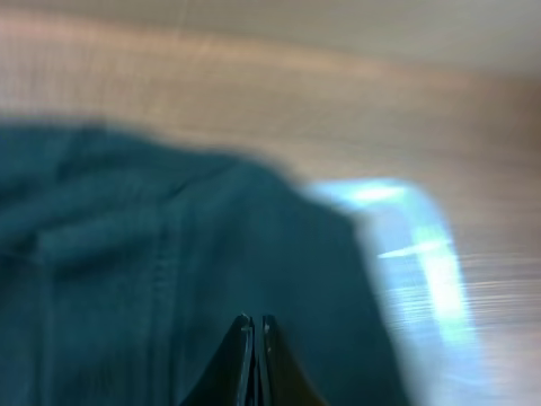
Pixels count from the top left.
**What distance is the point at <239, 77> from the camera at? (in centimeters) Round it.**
Approximately 33 cm.

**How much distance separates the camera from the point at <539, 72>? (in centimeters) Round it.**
Approximately 48 cm.

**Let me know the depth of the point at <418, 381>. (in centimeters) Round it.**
Approximately 30 cm.

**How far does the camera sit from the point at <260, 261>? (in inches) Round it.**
Approximately 11 in.

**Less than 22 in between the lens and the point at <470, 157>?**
Yes.

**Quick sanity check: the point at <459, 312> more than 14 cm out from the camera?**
Yes.

